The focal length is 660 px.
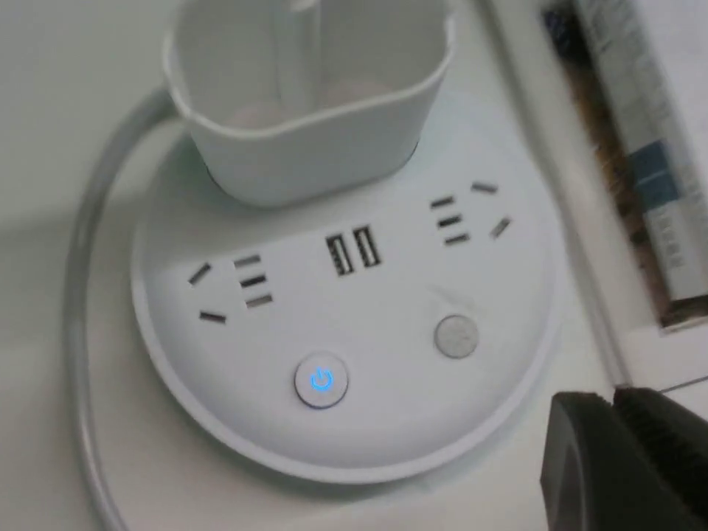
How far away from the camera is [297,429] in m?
0.197

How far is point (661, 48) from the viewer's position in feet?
0.763

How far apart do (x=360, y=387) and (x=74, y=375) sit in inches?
3.93

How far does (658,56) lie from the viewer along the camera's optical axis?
23.2 cm

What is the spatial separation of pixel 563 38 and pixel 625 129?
0.050 metres

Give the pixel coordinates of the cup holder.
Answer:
[307,110]

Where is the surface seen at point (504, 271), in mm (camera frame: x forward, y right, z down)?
(212, 48, 2)

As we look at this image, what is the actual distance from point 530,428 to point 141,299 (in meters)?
0.139

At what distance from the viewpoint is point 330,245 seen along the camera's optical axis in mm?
208

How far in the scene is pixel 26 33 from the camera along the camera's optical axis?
26.3cm

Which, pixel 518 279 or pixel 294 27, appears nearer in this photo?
pixel 294 27

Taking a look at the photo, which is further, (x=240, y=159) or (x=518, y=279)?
(x=518, y=279)

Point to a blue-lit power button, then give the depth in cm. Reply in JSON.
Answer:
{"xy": [321, 380], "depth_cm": 19.9}

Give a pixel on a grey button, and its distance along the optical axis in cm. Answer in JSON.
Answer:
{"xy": [455, 335], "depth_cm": 20.6}

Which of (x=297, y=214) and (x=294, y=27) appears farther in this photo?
(x=297, y=214)

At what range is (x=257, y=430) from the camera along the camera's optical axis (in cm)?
19.7

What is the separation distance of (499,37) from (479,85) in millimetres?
25

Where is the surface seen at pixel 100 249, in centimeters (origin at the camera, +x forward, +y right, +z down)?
(24.0, -9.1, -0.6)

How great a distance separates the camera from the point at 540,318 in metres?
0.211

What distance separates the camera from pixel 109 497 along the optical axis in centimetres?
22.0
